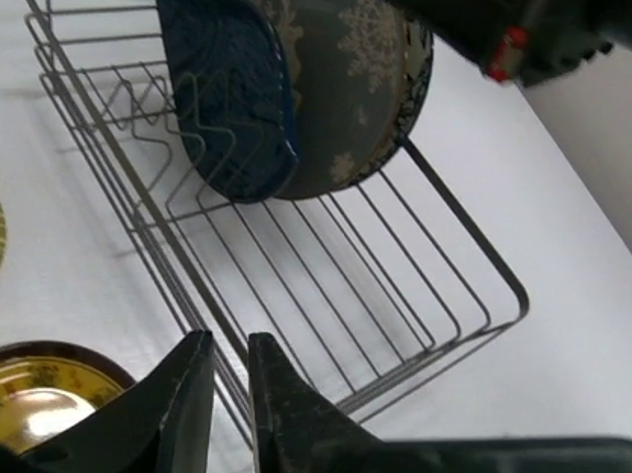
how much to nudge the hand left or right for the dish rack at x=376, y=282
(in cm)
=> 12.6cm to the right.
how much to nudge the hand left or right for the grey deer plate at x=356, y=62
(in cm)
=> 8.7cm to the right.
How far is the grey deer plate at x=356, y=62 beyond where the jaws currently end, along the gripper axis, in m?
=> Approximately 0.327m.
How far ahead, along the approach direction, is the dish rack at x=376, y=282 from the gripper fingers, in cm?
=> Approximately 26.8cm.
